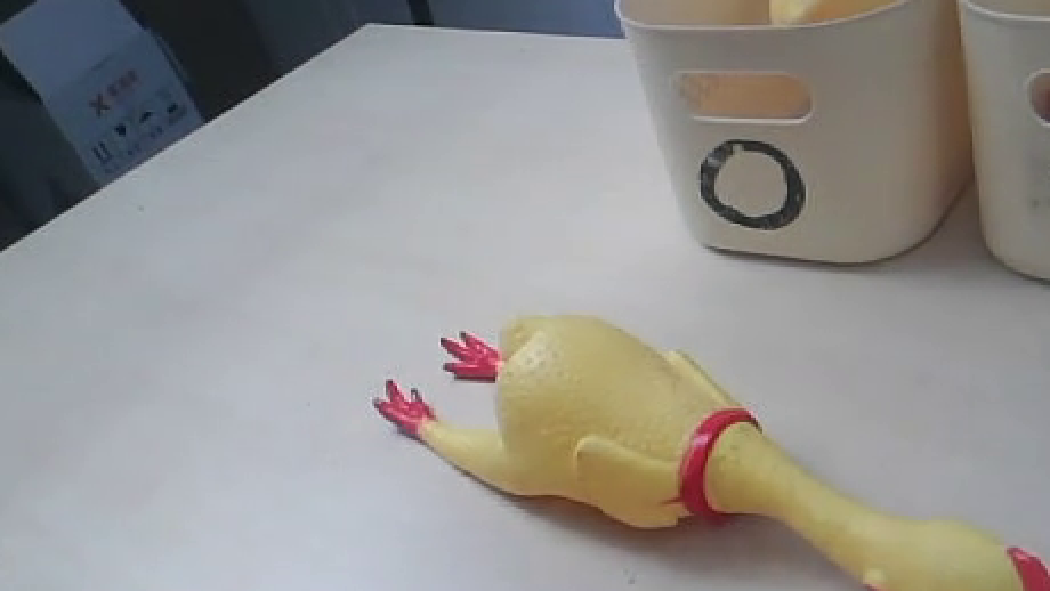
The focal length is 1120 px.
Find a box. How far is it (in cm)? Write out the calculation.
Location: (97, 69)
Edge pixels: (48, 112), (154, 37)
Size in the image = √((154 - 48)² + (112 - 37)²) = 130 px
Real size ≈ 20.1 cm
Distance = focal length × real size / size in the image = 1120 × 20.1 / 130 = 173.2 cm
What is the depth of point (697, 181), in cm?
62.2
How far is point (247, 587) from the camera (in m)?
0.547
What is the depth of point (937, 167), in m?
0.582
